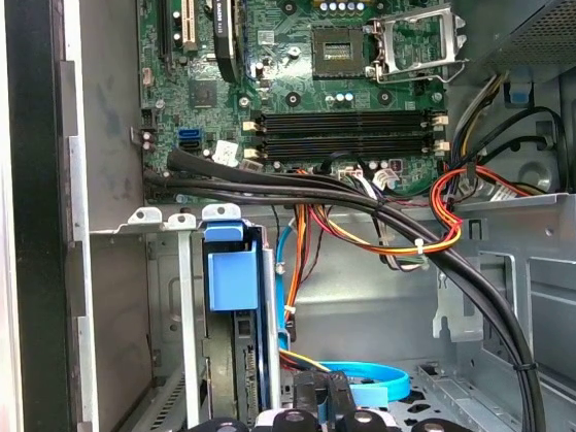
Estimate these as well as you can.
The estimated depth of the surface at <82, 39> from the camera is 23.3 cm.
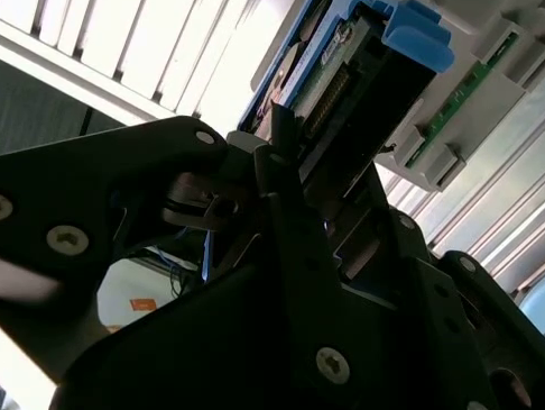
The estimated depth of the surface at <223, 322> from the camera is 7.4 cm.
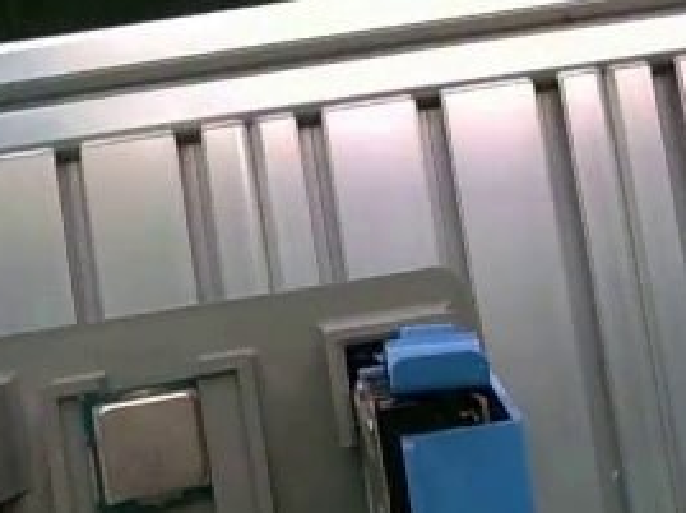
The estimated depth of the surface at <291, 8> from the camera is 33.3 cm.
